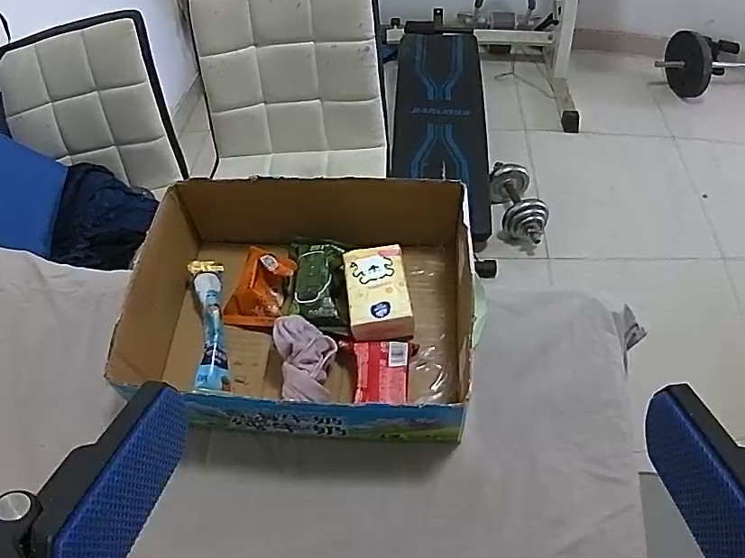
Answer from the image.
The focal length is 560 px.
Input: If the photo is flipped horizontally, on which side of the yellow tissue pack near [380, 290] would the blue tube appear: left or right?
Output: right
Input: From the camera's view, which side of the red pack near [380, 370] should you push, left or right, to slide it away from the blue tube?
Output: left
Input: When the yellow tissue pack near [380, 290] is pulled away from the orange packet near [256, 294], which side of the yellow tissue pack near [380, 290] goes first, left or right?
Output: right
